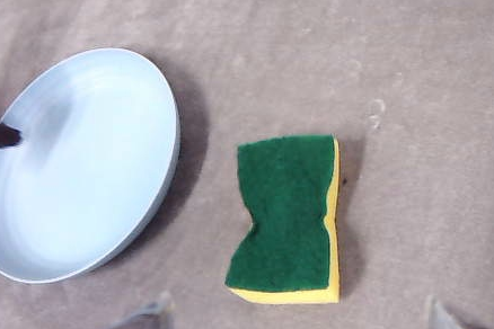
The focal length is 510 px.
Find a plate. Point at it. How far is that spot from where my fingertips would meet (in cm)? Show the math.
Where the fingertips would meet: pixel (301, 310), depth: about 13.4 cm
Plate: pixel (63, 197), depth: about 41.2 cm
Ahead = object depth - fingertip depth = 41.2 - 13.4 = 27.8 cm
Right of the fingertips: about -19.3 cm
Down from the fingertips: about -3.8 cm
Straight-line distance = sqrt(ahead^2 + right^2 + down^2) = sqrt(27.8^2 + (-19.3)^2 + (-3.8)^2) = 34.1 cm
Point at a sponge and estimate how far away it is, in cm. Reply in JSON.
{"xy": [284, 264], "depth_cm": 29.4}
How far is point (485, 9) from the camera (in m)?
0.34
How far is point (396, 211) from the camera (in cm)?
31.4
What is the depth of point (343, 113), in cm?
35.1
